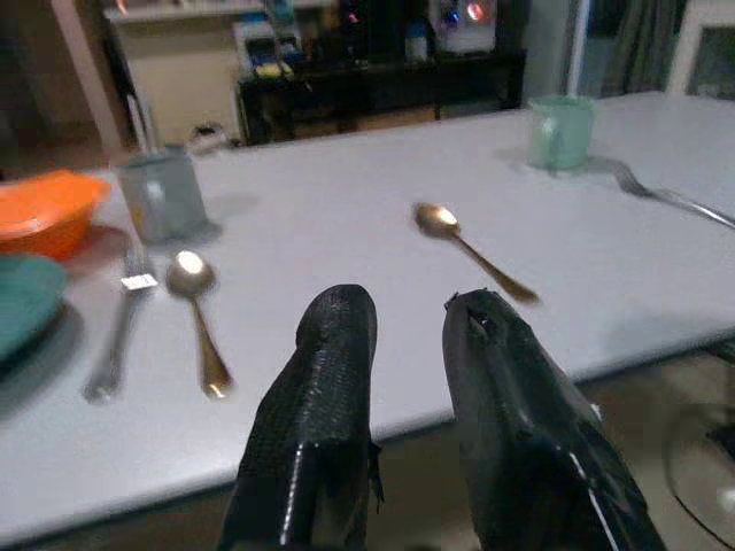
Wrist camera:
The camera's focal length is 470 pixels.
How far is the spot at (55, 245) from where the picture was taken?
0.451 meters

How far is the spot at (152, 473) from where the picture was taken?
0.238 meters

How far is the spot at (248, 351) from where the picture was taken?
0.315 meters

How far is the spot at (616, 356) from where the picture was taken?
0.292 meters

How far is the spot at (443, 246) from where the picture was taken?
0.431 meters

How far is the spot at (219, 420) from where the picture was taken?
0.265 meters

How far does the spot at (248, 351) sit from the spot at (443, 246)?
0.205 meters

